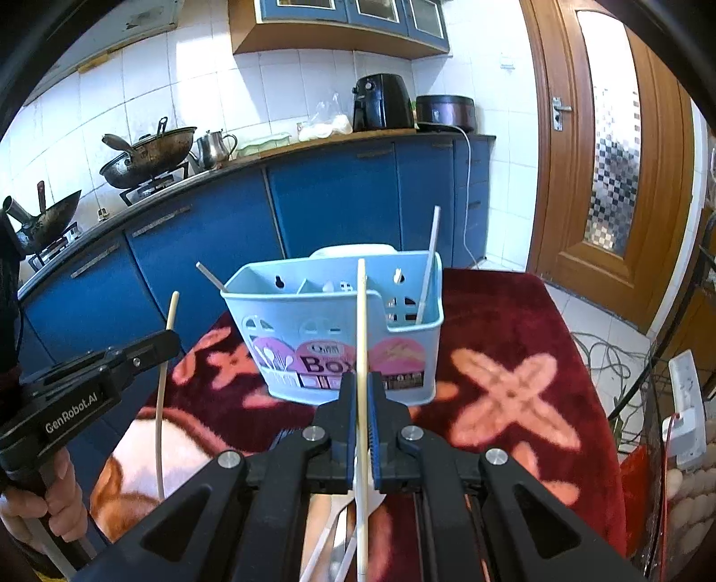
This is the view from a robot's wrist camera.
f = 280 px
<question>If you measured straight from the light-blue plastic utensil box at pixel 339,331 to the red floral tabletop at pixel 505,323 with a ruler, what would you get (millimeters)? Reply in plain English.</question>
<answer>It's about 253 mm.</answer>
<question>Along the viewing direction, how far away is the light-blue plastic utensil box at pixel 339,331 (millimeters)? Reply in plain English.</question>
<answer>It's roughly 215 mm from the lens.</answer>
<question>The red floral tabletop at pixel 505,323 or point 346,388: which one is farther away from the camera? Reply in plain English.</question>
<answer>The red floral tabletop at pixel 505,323 is the more distant one.</answer>
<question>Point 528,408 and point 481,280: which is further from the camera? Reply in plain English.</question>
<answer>The more distant is point 481,280.</answer>
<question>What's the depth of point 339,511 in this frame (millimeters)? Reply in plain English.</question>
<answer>I'd say 175 mm.</answer>
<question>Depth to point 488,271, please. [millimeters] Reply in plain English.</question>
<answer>Point 488,271 sits about 453 mm away.</answer>
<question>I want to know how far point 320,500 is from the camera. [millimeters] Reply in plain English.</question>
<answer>The depth is 188 mm.</answer>
